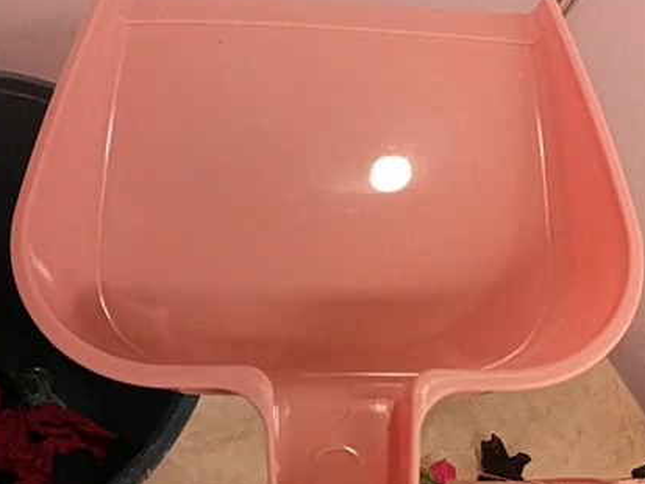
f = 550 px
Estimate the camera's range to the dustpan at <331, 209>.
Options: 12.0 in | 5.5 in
5.5 in
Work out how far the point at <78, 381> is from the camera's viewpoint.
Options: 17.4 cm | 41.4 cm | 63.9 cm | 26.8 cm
41.4 cm
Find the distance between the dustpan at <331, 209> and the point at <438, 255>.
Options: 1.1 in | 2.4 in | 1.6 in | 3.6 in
1.1 in
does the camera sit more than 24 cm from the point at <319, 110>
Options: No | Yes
No
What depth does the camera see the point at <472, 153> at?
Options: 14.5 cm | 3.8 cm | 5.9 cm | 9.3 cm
14.5 cm
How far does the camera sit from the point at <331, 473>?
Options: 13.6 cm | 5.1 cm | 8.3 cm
8.3 cm
